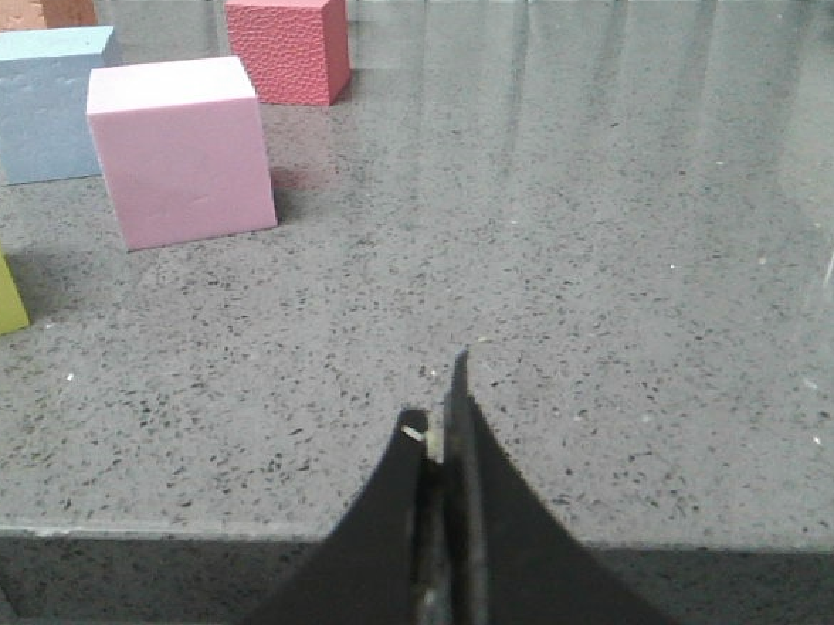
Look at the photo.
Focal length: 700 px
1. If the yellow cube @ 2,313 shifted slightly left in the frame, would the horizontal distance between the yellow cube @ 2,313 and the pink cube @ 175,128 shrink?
no
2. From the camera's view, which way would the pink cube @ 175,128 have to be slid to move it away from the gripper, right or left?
left
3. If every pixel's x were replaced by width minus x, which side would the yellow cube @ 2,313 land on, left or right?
right
